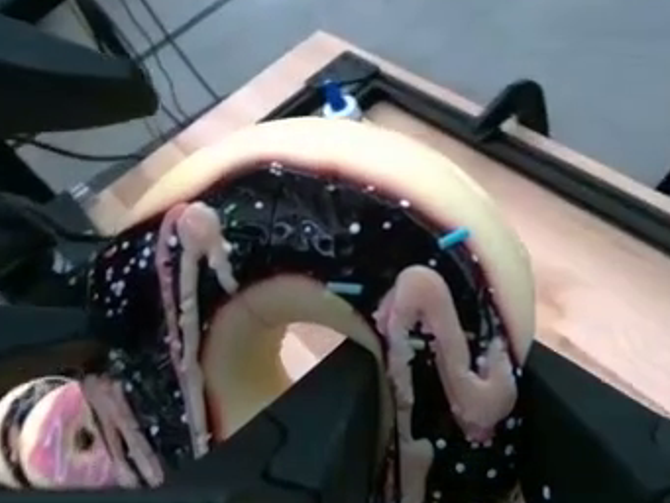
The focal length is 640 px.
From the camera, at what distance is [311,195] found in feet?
0.33

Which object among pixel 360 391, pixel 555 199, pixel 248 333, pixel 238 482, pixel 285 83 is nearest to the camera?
pixel 238 482

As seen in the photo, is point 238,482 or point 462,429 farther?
point 462,429

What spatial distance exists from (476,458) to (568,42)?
2.18m

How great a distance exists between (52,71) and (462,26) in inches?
93.50

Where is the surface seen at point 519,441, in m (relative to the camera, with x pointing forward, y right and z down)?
(0.091, 0.027, 0.028)

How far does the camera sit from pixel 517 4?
7.421ft

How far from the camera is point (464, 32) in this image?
2.26m

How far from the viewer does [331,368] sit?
9.1 centimetres

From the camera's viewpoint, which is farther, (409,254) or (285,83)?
(285,83)

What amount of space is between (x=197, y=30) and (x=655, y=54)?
2039mm

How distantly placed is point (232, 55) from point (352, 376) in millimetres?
2840

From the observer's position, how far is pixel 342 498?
7.3 cm

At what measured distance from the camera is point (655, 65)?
5.953 feet

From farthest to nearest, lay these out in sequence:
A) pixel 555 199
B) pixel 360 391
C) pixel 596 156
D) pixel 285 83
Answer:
pixel 596 156 → pixel 285 83 → pixel 555 199 → pixel 360 391

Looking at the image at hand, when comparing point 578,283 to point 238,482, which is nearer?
point 238,482

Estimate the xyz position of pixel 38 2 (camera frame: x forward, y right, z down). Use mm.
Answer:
(890, -397, -334)

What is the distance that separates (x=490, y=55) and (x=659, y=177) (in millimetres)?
800

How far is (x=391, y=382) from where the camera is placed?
9.7 cm

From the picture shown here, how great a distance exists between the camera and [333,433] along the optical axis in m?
0.07

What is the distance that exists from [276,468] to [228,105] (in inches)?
28.70

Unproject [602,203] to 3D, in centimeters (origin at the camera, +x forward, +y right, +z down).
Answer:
(47.7, 20.5, -3.7)

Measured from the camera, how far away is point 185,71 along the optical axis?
9.231 ft
